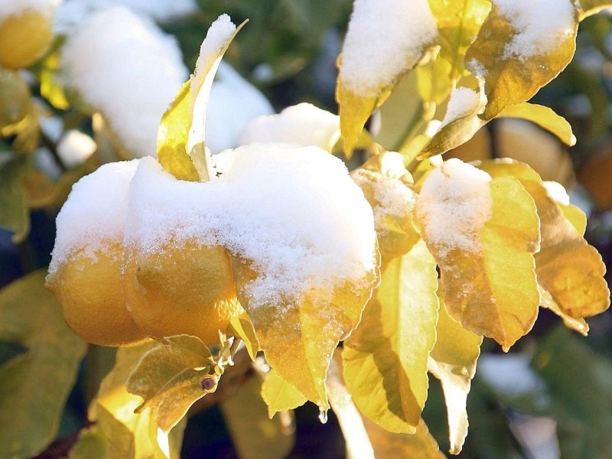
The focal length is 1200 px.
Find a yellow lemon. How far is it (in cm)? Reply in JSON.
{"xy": [181, 291], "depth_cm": 52.8}
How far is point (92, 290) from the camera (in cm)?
57.2
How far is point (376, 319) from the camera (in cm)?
61.5
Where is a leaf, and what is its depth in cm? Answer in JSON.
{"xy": [395, 343], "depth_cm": 61.0}
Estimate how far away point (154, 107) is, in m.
0.806
